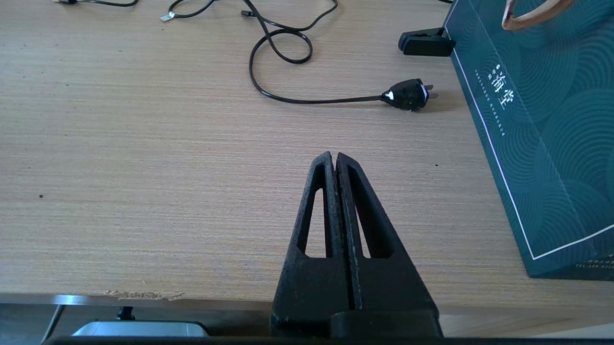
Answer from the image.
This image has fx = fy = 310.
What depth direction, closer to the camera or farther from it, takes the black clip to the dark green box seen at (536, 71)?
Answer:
closer
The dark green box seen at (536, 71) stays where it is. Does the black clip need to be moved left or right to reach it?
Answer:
right
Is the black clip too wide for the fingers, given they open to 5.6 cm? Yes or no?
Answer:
no
